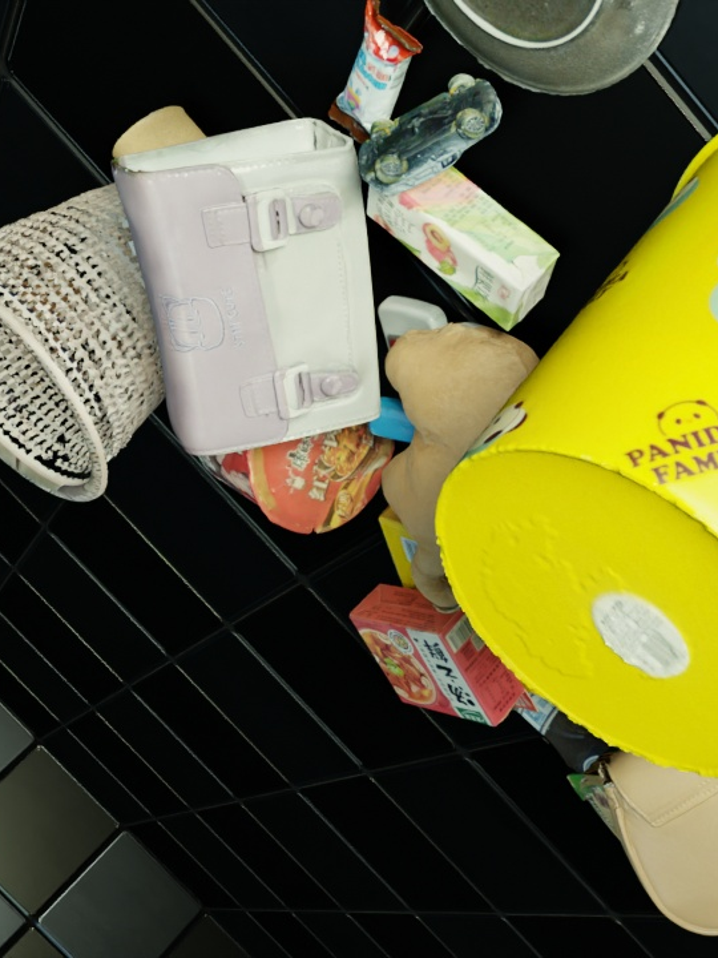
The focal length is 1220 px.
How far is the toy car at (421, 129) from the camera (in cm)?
70.2
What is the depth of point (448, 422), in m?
0.798
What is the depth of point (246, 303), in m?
0.753
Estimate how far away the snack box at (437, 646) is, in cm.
98.4
